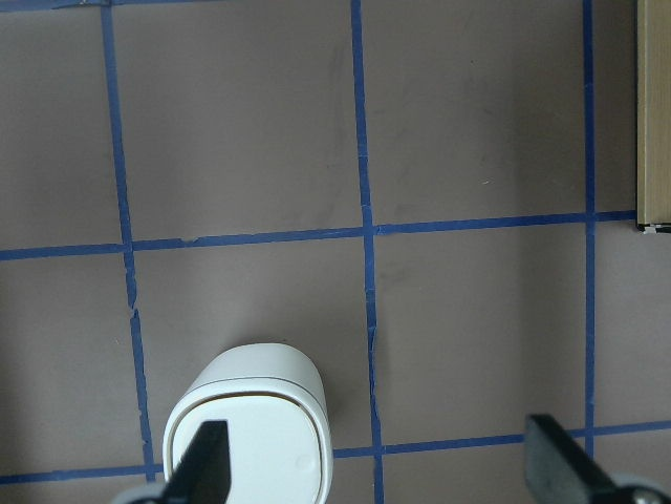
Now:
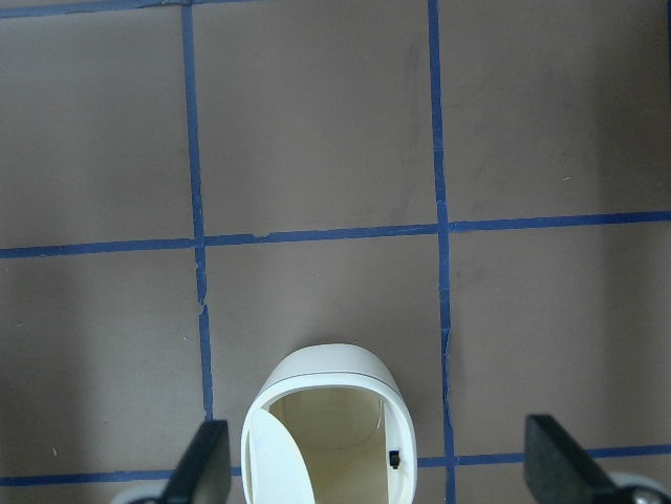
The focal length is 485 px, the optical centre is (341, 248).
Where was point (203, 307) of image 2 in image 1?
[134, 311]
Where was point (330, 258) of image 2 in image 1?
[259, 262]
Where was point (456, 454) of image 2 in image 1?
[383, 443]
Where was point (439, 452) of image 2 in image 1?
[367, 442]
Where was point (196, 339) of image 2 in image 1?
[128, 342]
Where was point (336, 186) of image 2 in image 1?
[262, 191]
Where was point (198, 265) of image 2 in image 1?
[127, 270]
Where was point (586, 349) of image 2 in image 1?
[504, 343]
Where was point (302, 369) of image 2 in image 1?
[228, 373]
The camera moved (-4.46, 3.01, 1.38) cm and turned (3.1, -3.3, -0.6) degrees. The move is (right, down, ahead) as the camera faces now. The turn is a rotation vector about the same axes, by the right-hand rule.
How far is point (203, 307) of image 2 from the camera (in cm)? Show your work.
Match in image 1: (134, 311)
Lens distortion: small
Without the rotation = (134, 311) rotated by (-3.1, 3.3, 0.6) degrees = (164, 334)
Shift in x = 164 - 203 = -39 px
Pixels from centre = 164 - 341 = -177 px
Depth = (focal length * move right - pixels from centre * move ahead) / shift = (485 * (-4.46) - (-177) * 1.38) / (-39) = (-2163.1 - (-244.26)) / (-39) = -1918.84 / (-39) = 49.2 cm
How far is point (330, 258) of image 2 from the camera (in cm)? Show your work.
Match in image 1: (259, 262)
Lens distortion: small
Without the rotation = (259, 262) rotated by (-3.1, 3.3, 0.6) degrees = (287, 287)
Shift in x = 287 - 330 = -43 px
Pixels from centre = 287 - 341 = -54 px
Depth = (focal length * move right - pixels from centre * move ahead) / shift = (485 * (-4.46) - (-54) * 1.38) / (-43) = (-2163.1 - (-74.52)) / (-43) = -2088.58 / (-43) = 48.6 cm
